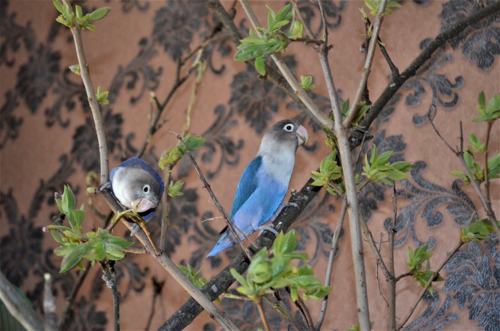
Operator: How wide is the lovebird facing camera @ 264,181 from the gripper's point of view? In centimeters, please.
Robot: 4.8cm
Operator: Based on this photo, what's the distance between the lovebird facing camera @ 264,181 and the thin twig @ 216,200? In centimeters, please.
Robot: 13.5cm
Operator: How much jaw opening does the thin twig @ 216,200 require? In centimeters, please.
Robot: 0.3cm
Operator: Find the bigger object: the thin twig @ 216,200 or the lovebird facing camera @ 264,181.
Robot: the lovebird facing camera
Operator: Which one is closer to the lens, the thin twig @ 216,200 or the lovebird facing camera @ 264,181, in this image?
Robot: the thin twig
